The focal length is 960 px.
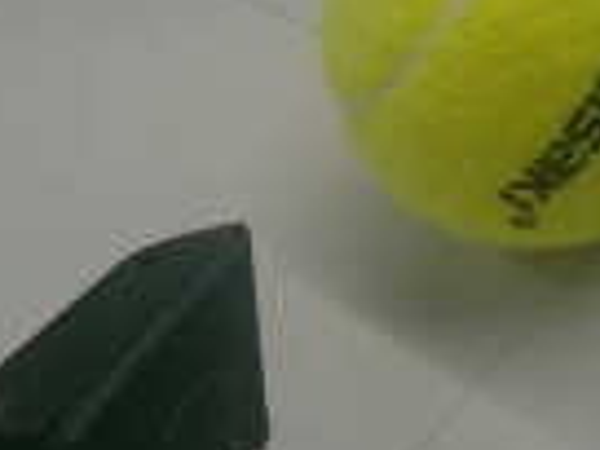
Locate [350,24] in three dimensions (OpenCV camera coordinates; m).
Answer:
(0.007, -0.028, 0.137)

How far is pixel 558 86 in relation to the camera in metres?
0.121

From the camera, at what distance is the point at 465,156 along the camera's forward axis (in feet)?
0.425

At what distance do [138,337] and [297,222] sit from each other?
0.108 meters

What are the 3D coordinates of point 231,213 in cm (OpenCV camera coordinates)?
(-1.2, -0.2, 19.2)

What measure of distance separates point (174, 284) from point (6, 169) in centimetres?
14.3

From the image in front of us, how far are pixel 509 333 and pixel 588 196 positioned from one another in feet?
0.106

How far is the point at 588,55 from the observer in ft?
0.390

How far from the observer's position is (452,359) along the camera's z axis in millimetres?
155

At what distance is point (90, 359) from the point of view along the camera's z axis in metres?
0.076

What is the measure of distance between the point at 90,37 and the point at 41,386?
0.184 metres

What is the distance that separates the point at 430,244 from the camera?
172mm

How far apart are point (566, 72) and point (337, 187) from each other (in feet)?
0.245

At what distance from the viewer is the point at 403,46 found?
12.8 cm

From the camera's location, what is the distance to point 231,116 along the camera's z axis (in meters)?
0.211

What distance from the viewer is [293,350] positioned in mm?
166

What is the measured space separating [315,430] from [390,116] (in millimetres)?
52

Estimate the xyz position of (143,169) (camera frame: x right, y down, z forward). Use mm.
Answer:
(-30, -11, 208)
